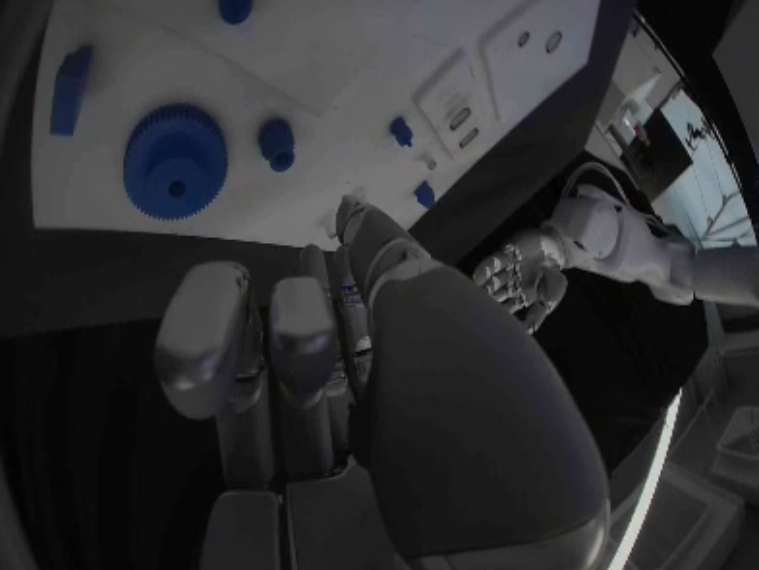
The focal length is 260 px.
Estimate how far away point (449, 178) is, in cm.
32.6
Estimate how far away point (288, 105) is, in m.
0.132
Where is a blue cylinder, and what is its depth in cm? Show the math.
Pixel: (275, 142)
Opposite edges: (277, 118), (277, 171)
Size in pixels = 171 - 118 = 53 px
True size ≈ 2.7 cm
Distance from the camera = focal length × true size / size in pixels = 260 × 2.7 / 53 = 13.2 cm
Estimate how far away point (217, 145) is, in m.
0.108
